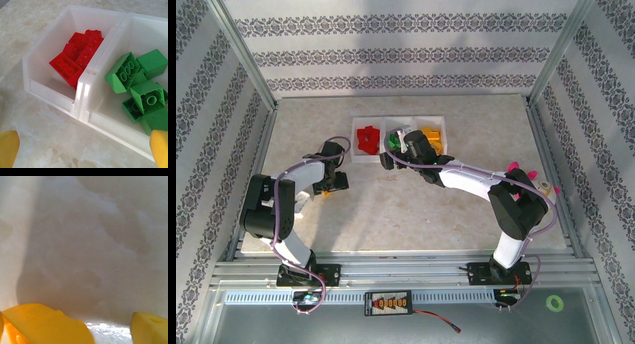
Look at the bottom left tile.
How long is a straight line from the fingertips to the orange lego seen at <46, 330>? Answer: 0.016 m.
